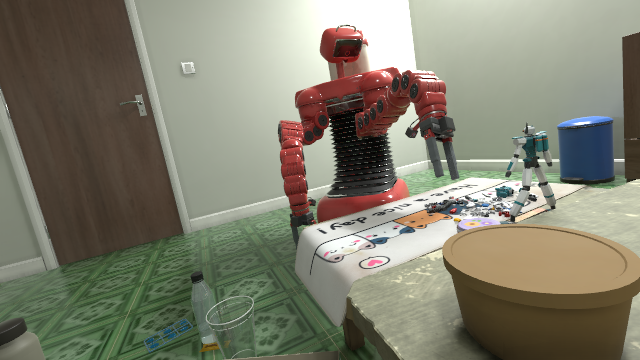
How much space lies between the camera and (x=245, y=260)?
1.431m

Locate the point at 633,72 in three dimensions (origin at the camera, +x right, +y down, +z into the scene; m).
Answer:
(1.448, -0.496, 1.291)

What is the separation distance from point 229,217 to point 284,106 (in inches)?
41.83

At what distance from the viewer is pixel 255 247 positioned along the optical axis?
159.7 cm

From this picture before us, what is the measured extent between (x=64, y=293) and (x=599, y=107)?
3238 millimetres

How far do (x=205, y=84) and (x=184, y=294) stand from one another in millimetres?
1632

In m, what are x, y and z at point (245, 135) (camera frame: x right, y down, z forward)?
(-0.624, -0.373, 2.341)

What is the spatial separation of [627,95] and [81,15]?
3178mm

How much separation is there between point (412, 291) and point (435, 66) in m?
2.982

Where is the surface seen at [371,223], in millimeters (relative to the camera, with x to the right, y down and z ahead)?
(120, 102, 653)

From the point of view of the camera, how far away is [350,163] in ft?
5.069

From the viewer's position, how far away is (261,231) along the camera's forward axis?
189.0 centimetres

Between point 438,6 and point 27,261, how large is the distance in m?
3.793

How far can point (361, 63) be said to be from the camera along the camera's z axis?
1479 millimetres

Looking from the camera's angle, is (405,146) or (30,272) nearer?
(30,272)

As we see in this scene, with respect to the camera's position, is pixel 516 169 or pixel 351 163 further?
pixel 516 169

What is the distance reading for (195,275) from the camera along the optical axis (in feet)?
2.692

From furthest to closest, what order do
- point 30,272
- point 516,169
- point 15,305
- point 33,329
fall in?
point 516,169 > point 30,272 > point 15,305 > point 33,329

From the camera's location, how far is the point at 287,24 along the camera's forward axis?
95.51 inches

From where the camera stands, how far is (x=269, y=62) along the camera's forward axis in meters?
2.384

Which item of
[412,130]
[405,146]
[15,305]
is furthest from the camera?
[405,146]

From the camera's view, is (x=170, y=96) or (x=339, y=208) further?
(x=170, y=96)

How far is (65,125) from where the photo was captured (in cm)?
187.1
